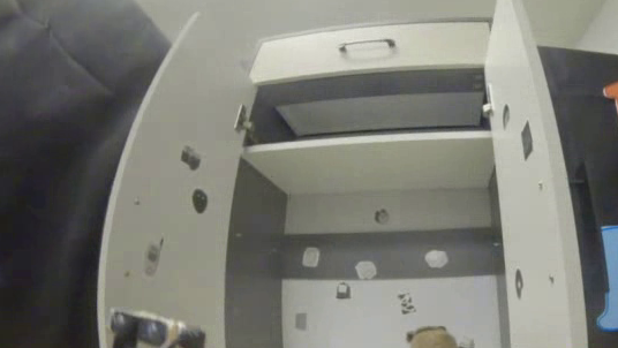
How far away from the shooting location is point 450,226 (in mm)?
799

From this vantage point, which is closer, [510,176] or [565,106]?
[510,176]

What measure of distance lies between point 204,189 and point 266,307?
36.0 centimetres

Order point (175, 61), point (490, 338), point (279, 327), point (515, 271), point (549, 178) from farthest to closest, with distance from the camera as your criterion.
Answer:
point (279, 327) → point (490, 338) → point (175, 61) → point (515, 271) → point (549, 178)

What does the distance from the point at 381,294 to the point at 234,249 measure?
349mm

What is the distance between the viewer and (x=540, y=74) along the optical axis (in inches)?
12.54

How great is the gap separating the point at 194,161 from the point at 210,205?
0.287ft

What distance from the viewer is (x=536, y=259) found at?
312 millimetres

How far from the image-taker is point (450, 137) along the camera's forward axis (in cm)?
63.2

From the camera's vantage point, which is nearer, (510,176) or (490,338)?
(510,176)

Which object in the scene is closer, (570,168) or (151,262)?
(151,262)

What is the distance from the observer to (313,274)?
856mm

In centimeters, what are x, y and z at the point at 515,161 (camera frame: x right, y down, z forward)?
(24.9, -2.1, 39.9)

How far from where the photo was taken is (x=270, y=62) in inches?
31.15

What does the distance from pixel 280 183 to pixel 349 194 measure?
174 millimetres

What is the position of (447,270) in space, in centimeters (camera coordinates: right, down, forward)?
(30.3, 24.6, 75.4)

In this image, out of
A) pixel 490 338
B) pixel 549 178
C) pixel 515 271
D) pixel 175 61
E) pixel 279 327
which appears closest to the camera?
pixel 549 178

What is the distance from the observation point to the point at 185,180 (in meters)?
0.548

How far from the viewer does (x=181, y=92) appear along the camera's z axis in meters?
0.536

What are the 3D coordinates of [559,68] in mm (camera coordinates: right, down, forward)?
(737, -408, 918)

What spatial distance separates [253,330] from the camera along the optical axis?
0.701 metres

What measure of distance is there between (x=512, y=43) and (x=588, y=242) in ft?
2.150

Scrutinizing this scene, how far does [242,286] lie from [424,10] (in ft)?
6.610
